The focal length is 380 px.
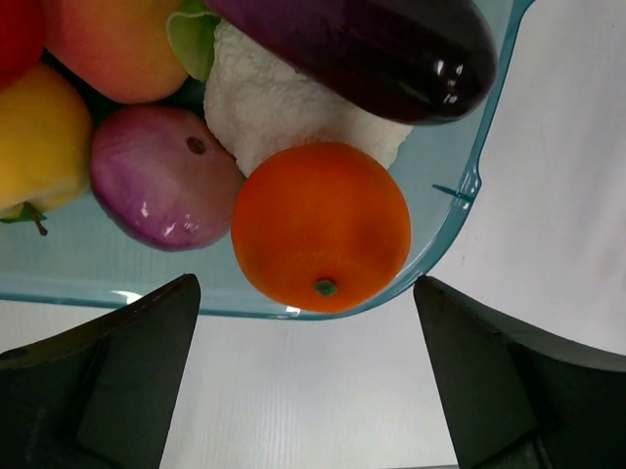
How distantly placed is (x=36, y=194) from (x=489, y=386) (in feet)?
0.64

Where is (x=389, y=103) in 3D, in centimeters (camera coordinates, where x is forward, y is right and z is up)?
(12.9, 2.5, 4.6)

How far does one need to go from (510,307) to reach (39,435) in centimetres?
33.0

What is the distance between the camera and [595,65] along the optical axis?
265 millimetres

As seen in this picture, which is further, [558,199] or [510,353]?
[558,199]

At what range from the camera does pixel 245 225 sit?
150 mm

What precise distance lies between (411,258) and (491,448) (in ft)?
0.37

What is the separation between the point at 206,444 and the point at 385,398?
152mm

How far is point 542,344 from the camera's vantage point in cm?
8.4

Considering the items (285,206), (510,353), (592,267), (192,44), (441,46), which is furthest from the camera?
(592,267)

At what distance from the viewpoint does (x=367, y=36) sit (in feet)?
0.37

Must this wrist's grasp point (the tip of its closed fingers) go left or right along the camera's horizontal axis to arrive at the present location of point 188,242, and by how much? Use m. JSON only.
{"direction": "left", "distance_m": 0.060}

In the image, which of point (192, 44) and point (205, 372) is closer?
point (192, 44)

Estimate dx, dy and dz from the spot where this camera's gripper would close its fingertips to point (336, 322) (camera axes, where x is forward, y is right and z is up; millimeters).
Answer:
(141, 19, -45)

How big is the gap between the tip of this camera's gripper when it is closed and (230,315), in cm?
5.7

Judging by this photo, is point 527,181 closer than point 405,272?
No

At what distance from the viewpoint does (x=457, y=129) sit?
190mm

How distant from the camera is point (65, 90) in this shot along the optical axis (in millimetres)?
171

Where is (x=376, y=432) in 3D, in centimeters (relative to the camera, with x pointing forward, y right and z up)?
(33.4, 5.4, -17.1)

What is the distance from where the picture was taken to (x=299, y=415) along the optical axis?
31.2 cm

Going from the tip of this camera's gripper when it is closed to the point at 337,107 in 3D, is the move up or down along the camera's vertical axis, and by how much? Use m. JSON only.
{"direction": "up", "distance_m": 0.073}

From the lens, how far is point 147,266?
0.25 metres

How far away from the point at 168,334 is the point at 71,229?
0.16m

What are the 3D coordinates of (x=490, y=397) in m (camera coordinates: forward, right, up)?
(0.091, 0.042, -0.038)

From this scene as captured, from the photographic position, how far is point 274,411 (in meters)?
0.31

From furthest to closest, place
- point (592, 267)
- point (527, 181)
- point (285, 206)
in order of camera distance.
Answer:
point (592, 267), point (527, 181), point (285, 206)

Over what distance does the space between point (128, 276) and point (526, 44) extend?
0.31m
